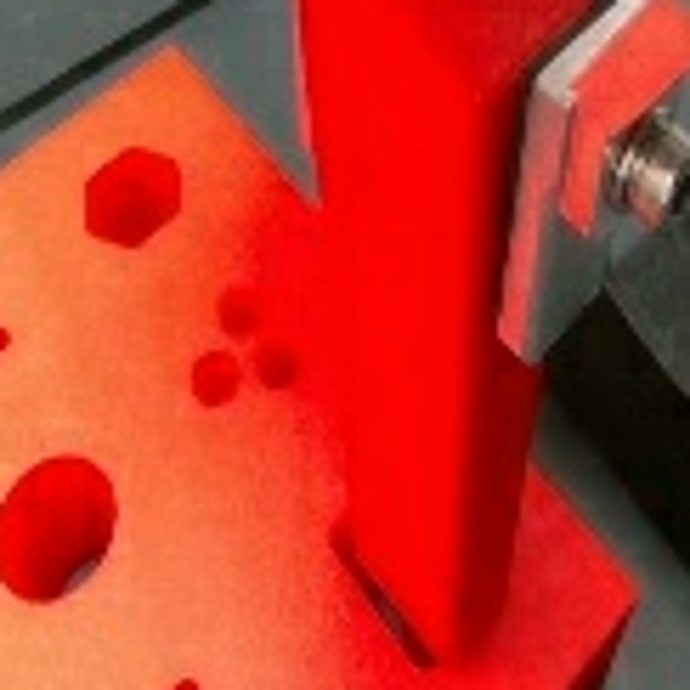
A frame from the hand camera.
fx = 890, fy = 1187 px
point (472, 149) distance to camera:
5 inches
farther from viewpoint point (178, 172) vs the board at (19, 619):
Point (178, 172)
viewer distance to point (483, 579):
8 inches
